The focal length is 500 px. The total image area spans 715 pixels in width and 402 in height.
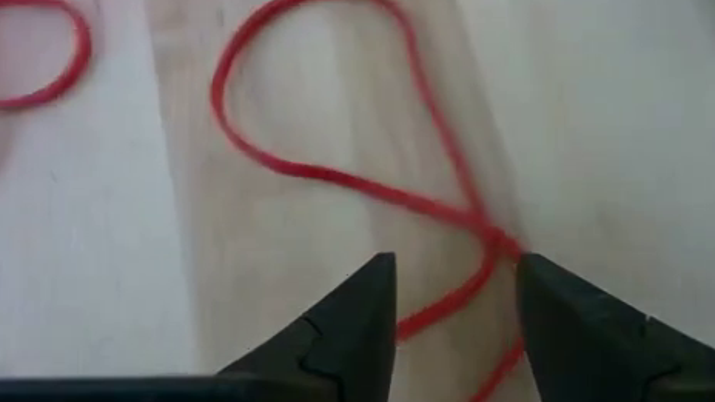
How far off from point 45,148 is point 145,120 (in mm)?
25

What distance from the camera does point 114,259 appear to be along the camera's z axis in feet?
0.401

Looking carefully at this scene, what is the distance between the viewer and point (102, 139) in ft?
0.414

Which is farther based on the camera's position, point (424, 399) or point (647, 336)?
point (424, 399)

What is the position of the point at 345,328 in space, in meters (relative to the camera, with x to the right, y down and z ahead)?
(-0.001, 0.018, 0.072)

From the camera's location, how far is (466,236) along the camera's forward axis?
0.373 ft

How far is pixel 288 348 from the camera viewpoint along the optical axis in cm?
6.6

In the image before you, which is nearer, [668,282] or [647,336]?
[647,336]

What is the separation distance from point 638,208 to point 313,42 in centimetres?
8.8

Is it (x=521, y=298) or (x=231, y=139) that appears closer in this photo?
(x=521, y=298)

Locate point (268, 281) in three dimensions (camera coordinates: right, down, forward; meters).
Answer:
(-0.020, 0.018, 0.118)

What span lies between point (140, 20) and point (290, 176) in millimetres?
55

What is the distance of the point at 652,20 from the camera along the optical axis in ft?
0.376

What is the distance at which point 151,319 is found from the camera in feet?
0.393

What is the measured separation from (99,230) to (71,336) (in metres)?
0.025

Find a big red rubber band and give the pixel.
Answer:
(321, 171)

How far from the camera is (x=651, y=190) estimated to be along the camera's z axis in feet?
0.361

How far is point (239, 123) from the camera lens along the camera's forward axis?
123 millimetres
